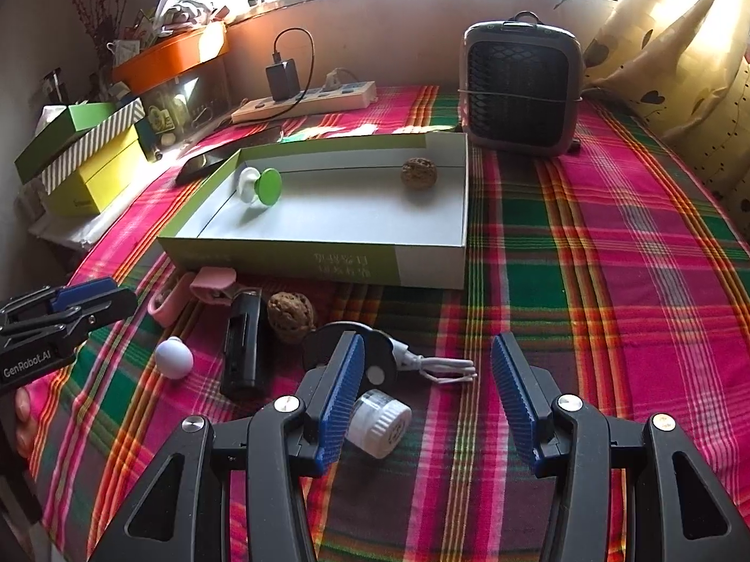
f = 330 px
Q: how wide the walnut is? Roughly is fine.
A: around 3 cm
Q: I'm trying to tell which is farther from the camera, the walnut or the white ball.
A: the walnut
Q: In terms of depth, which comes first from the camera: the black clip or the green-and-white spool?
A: the black clip
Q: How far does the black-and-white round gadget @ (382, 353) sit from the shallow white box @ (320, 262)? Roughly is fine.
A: around 7 cm
